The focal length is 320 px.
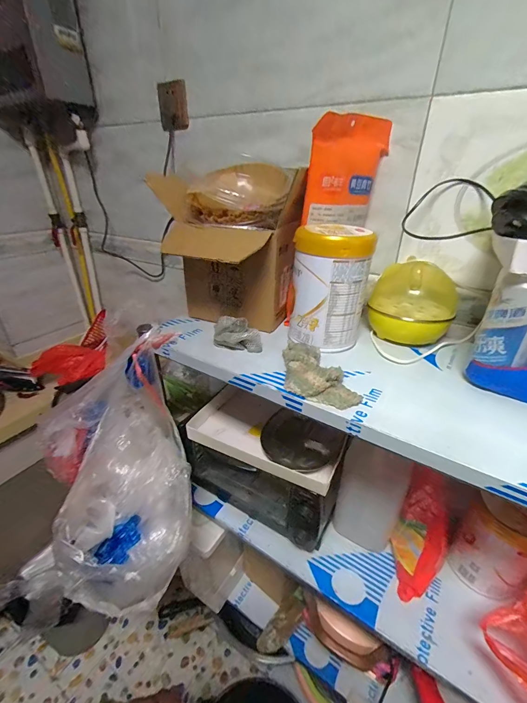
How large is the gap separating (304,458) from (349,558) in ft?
0.832

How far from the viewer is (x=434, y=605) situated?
0.593m

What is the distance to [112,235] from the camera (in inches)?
41.71

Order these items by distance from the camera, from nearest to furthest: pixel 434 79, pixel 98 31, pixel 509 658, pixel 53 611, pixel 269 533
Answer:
pixel 509 658, pixel 434 79, pixel 269 533, pixel 98 31, pixel 53 611

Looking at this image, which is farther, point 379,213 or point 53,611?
point 53,611

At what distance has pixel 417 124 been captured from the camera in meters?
0.536

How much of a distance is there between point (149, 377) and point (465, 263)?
62.6cm

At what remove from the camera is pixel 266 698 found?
0.855 metres

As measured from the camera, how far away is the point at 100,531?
0.555 meters

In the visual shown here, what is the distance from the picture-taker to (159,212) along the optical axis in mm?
1138

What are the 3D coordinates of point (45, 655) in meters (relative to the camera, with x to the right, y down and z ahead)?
(-0.733, 1.022, 1.069)

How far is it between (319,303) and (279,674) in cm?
120.5

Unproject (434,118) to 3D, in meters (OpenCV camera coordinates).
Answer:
(0.280, -0.381, 0.522)

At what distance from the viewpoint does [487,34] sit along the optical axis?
18.38 inches

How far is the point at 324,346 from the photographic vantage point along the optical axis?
21.51 inches

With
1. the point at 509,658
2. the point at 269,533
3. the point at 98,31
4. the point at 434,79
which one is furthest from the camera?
the point at 98,31

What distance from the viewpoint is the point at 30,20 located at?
62.2 centimetres

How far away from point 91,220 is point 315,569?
1.191 m

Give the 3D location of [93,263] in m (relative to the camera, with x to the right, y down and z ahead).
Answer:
(-0.603, -0.310, 1.126)

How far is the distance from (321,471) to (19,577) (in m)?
1.122

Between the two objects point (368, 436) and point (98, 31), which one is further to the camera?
point (98, 31)

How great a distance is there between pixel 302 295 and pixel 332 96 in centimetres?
43.2
